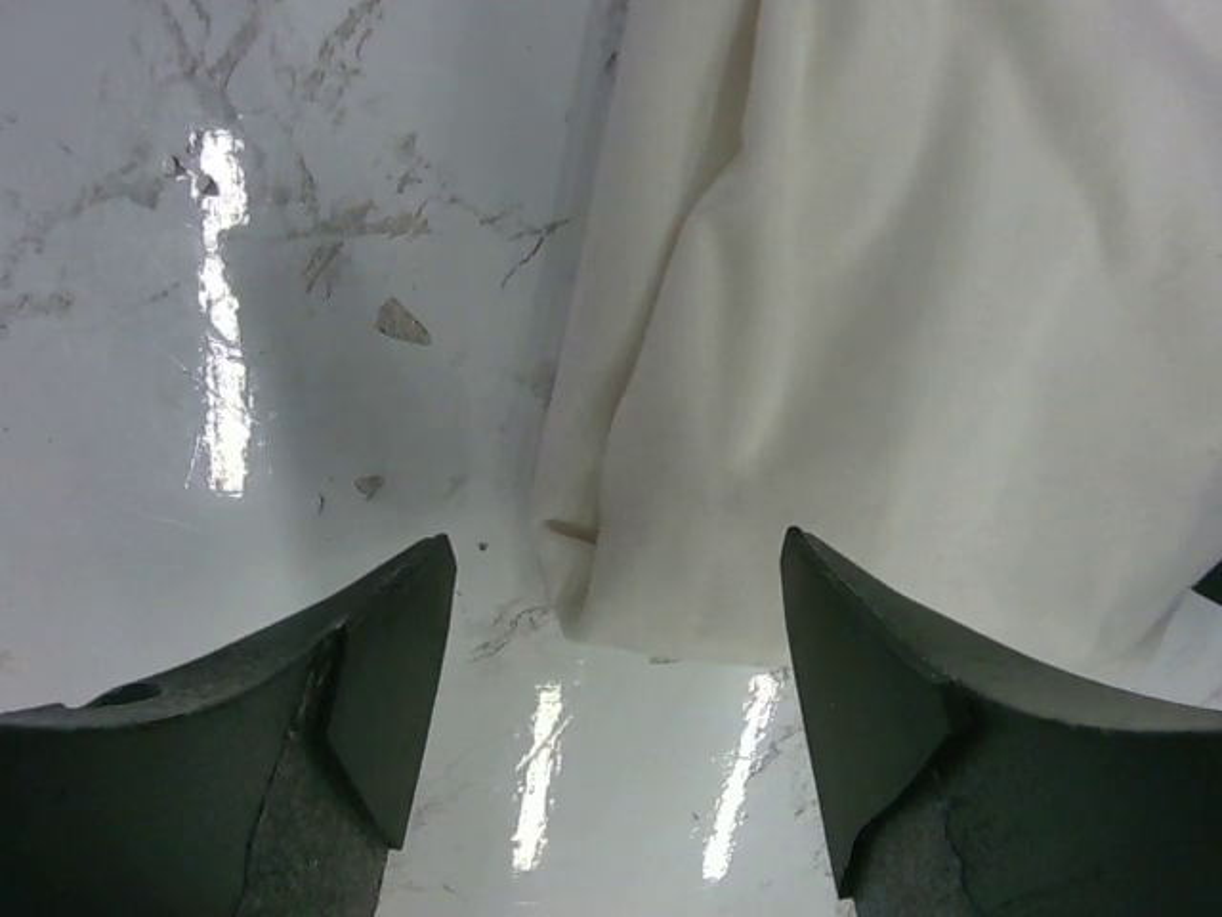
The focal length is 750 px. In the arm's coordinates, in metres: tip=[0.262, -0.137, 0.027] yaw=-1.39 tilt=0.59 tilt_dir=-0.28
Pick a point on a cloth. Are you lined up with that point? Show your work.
Cloth: pixel (898, 304)
Spot straight below the gripper: (588, 514)
Gap right in the image ≈ 0.073 m
Gap up in the image ≈ 0.043 m
Image right, in the arm's axes = (cos(yaw), sin(yaw)) = (cos(-1.39), sin(-1.39)) = (0.180, -0.984)
Image up, in the arm's axes = (-sin(yaw), cos(yaw)) = (0.984, 0.180)
Move = gap right × image right + gap up × image up = 0.073 × (0.180, -0.984) + 0.043 × (0.984, 0.180) = (0.055, -0.064) m
New position = tip + move = (0.262, -0.137) + (0.055, -0.064) = (0.317, -0.201) m
Length of the move = √(0.055² + (-0.064)²) = 0.084 m
Lined up (within 0.02 m)? 0.084 ≥ 0.02, so no
